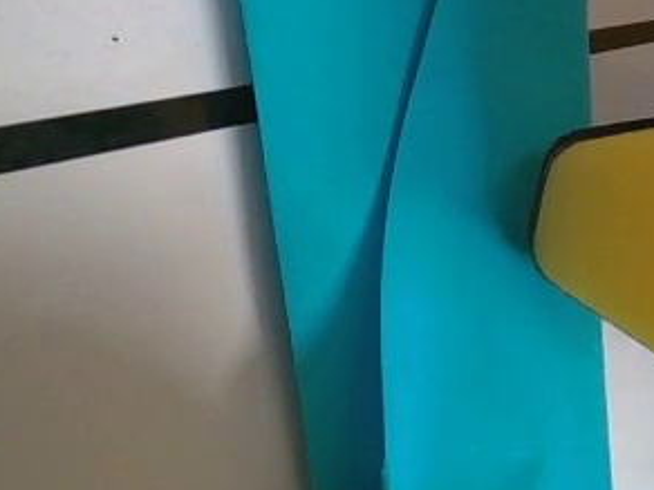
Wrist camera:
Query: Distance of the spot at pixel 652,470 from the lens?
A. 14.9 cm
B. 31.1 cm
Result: A
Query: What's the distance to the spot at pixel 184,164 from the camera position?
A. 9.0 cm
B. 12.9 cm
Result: A
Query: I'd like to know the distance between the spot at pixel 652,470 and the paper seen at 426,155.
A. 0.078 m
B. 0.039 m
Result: A
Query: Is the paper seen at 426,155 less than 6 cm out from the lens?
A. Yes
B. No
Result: B
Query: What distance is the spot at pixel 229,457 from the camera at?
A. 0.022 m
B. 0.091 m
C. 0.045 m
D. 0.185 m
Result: B
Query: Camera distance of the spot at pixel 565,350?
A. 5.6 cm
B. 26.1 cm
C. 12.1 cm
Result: C
